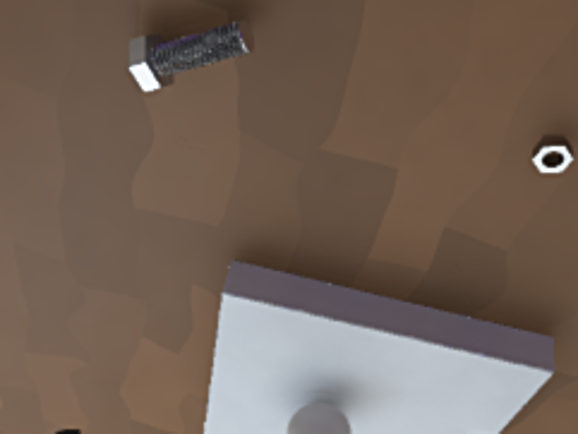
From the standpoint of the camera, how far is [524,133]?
28.7 cm

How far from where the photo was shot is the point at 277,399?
0.428 meters

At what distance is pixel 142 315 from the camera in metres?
0.429

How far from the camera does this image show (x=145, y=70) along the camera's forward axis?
0.275 metres

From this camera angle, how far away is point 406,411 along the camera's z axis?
0.411m

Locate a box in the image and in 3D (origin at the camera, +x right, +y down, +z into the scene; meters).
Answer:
[368,375], at (0.044, 0.088, 0.390)

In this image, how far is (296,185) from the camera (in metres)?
0.329

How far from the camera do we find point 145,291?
41.1cm

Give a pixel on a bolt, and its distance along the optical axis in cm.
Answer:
(185, 53), 27.3 cm

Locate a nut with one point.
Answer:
(552, 161)

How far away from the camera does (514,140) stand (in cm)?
29.0
